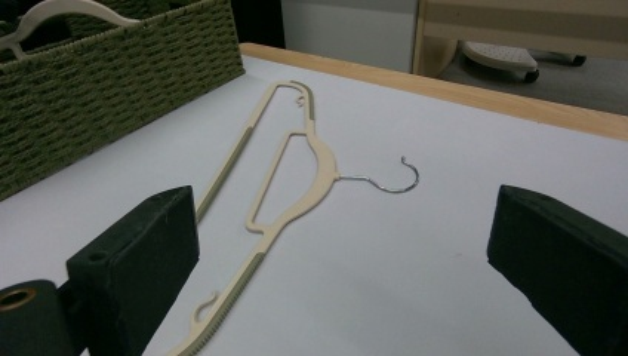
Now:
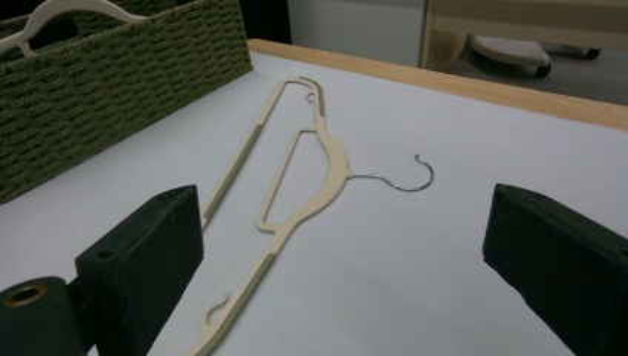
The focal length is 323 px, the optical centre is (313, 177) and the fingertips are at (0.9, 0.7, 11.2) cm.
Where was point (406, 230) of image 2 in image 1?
[392, 230]
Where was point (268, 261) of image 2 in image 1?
[256, 260]
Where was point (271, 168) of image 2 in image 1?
[261, 170]
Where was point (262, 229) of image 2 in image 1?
[251, 229]
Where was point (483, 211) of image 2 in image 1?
[474, 212]
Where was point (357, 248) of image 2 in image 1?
[344, 247]
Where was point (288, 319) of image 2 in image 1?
[275, 316]
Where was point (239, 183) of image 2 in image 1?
[229, 184]
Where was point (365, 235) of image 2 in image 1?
[351, 235]
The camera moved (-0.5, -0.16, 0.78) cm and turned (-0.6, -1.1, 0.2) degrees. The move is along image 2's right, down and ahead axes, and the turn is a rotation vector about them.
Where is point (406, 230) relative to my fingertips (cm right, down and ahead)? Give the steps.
In image 1: (392, 230)
Lens distortion: small
Corrected for the turn = (392, 230) rotated by (0.6, 1.1, -0.2) degrees = (399, 226)
Disparity in x = 399 - 406 = -7 px, too small to triangulate
Estimated depth ≈ 26.0 cm
Right of the camera = (x - centre x) · depth / focal length = (406 - 313) · 26.0 / 323 = 7.5 cm
Down from the camera = (y - centre y) · depth / focal length = (230 - 177) · 26.0 / 323 = 4.3 cm
Offset = (right, down, depth) - fingertips = (7.5, 4.3, 26.0) - (0.9, 0.7, 11.2) = (6.6, 3.6, 14.8) cm
Between the fingers? no
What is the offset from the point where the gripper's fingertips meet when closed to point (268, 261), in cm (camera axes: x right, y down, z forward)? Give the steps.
In image 1: (256, 260)
Lens distortion: small
Corrected for the turn = (256, 260) rotated by (0.6, 1.1, -0.2) degrees = (263, 256)
Disparity in x = 263 - 268 = -5 px, too small to triangulate
Estimated depth ≈ 24.8 cm
Right of the camera = (x - centre x) · depth / focal length = (268 - 313) · 24.8 / 323 = -3.5 cm
Down from the camera = (y - centre y) · depth / focal length = (261 - 177) · 24.8 / 323 = 6.4 cm
Offset = (right, down, depth) - fingertips = (-3.5, 6.4, 24.8) - (0.9, 0.7, 11.2) = (-4.4, 5.7, 13.6) cm
Between the fingers? no
